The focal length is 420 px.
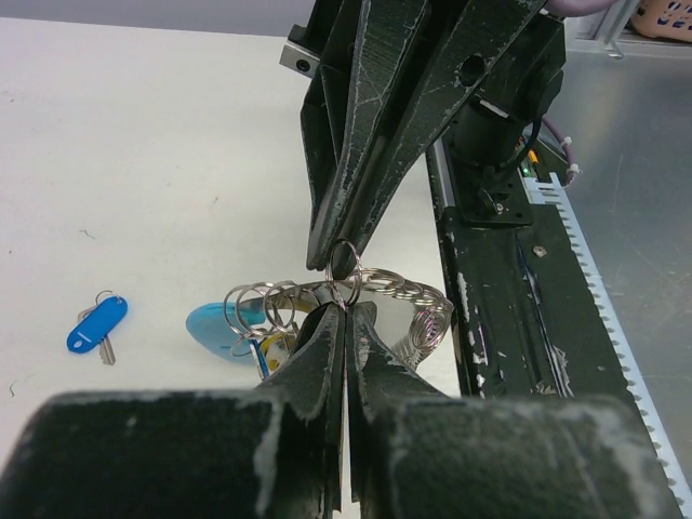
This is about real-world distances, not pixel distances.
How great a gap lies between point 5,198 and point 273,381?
0.42m

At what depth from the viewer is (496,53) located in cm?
12.7

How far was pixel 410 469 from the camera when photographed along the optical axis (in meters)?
0.03

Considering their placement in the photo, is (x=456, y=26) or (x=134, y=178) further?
(x=134, y=178)

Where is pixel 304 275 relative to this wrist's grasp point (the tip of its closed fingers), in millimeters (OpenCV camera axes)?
(-37, -6, 200)

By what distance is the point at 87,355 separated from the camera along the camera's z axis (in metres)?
0.29

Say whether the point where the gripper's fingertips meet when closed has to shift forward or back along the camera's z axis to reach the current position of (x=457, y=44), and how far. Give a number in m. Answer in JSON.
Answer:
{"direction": "back", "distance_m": 0.024}

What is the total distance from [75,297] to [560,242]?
1.347 ft

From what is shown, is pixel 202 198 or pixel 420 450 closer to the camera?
pixel 420 450

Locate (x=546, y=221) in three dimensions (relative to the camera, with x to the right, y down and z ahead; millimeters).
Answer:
(184, -36, 400)

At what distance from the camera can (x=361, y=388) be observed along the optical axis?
0.08m

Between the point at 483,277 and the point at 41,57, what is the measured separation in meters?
0.57

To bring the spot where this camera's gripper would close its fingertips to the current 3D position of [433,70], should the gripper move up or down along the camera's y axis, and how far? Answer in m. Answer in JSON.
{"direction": "up", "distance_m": 0.076}

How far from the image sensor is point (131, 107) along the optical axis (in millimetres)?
464

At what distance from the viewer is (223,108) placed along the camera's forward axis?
0.47 metres

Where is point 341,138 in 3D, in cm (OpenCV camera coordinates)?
(-0.4, -4.3, 15.2)

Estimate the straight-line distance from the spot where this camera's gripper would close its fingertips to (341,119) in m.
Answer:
0.07

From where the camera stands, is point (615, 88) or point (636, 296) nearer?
point (636, 296)

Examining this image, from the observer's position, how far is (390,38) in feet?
0.40

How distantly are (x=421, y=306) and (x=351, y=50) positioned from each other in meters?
0.10

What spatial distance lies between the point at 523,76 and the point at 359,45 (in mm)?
254

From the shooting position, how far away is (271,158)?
431 millimetres

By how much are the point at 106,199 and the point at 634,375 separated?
18.22 inches

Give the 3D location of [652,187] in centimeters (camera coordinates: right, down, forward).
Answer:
(31.7, -7.5, 44.1)

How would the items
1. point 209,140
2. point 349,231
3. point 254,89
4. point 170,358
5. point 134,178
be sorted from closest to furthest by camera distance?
point 349,231
point 170,358
point 134,178
point 209,140
point 254,89

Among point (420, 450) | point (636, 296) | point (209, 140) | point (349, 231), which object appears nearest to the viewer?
point (420, 450)

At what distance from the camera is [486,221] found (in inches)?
15.24
